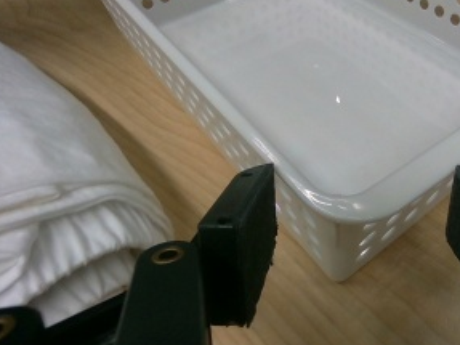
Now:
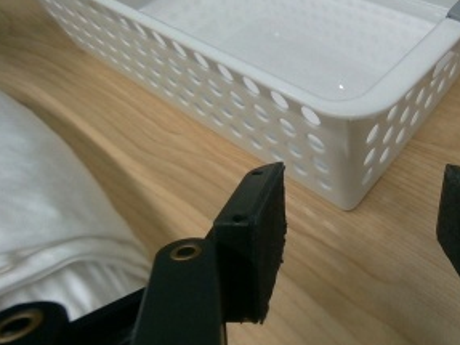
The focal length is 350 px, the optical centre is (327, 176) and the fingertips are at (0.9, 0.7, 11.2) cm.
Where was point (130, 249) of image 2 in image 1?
[152, 203]
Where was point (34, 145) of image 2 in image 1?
[67, 105]
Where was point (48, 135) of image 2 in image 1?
[75, 100]
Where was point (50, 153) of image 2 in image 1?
[80, 114]
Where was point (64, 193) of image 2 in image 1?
[97, 146]
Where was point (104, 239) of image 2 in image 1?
[132, 189]
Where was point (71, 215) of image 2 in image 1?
[104, 164]
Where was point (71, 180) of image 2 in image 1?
[100, 138]
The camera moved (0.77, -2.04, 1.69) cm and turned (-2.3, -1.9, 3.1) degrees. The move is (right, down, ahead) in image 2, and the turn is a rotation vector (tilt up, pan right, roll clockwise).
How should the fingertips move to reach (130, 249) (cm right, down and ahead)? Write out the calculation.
Match in image 1: (152, 203)
Lens distortion: small
With the camera's turn undone = (152, 203) rotated by (2.3, 1.9, -3.1) degrees = (168, 198)
Parallax in y = 198 − 249 = -51 px
Pixels from centre = 198 − 176 = 22 px
Depth = (focal length × move down − pixels from centre × move ahead) / parallax = (350 × (-2.04) − 22 × 1.69) / (-51) = (-714 − 37.18) / (-51) = -751.18 / (-51) = 14.7 cm
Right of the camera = (x − centre x) × depth / focal length = (130 − 327) × 14.7 / 350 = -8.3 cm
Down from the camera = (y − centre y) × depth / focal length = (249 − 176) × 14.7 / 350 = 3.1 cm
From the fingertips = (right, down, depth) − fingertips = (-8.3, 3.1, 14.7) − (0.9, 0.7, 11.2) = (-9.2, 2.4, 3.5) cm
Between the fingers? no
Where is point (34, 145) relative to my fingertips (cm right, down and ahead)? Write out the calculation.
Match in image 1: (67, 105)
Lens distortion: small
With the camera's turn undone = (67, 105) rotated by (2.3, 1.9, -3.1) degrees = (79, 106)
Parallax in x = 79 − 34 = 45 px
Pixels from centre = 79 − 327 = -248 px
Depth = (focal length × move right − pixels from centre × move ahead) / parallax = (350 × 0.77 − (-248) × 1.69) / 45 = (269.5 − (-419.12)) / 45 = 688.62 / 45 = 15.3 cm
Right of the camera ≈ -13.0 cm
Down from the camera ≈ -1.4 cm
From the fingertips = (right, down, depth) − fingertips = (-13.0, -1.4, 15.3) − (0.9, 0.7, 11.2) = (-13.9, -2.1, 4.1) cm
Between the fingers? no
